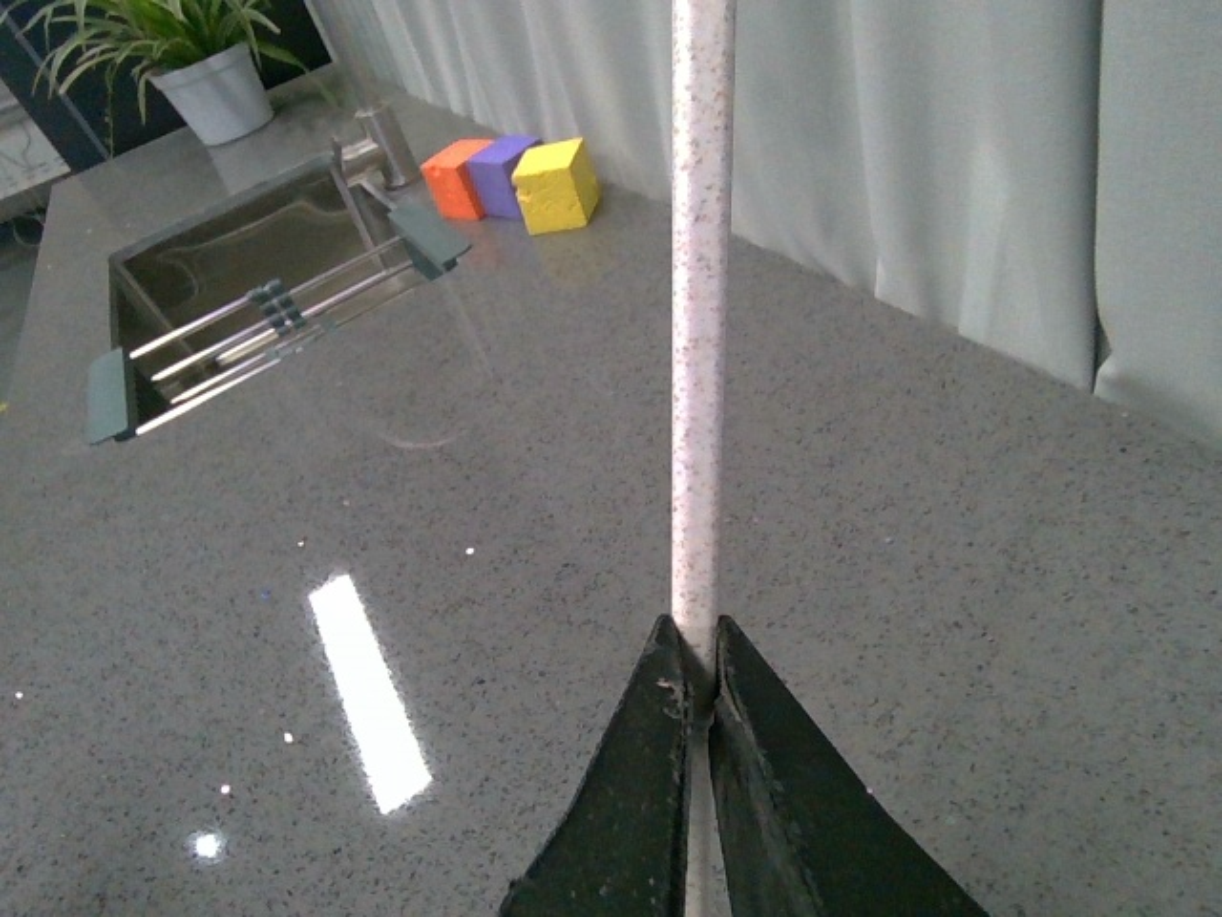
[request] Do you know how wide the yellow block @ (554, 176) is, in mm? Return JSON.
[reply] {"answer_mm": 76}
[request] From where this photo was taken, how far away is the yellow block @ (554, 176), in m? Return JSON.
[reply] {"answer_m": 0.699}
